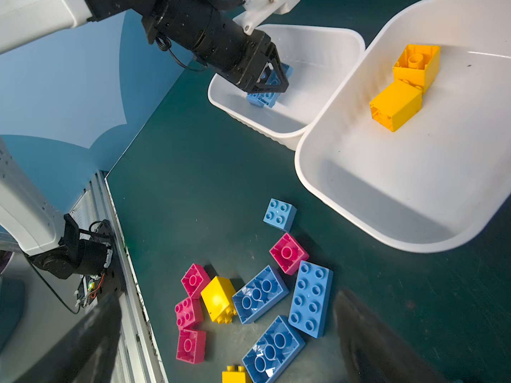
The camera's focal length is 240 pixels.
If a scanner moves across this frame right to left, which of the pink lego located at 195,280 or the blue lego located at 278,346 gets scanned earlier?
The blue lego

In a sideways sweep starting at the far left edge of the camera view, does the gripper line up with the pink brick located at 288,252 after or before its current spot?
After

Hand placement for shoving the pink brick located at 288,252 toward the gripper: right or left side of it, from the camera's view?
Right

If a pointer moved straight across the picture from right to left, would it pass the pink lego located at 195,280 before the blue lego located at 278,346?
No

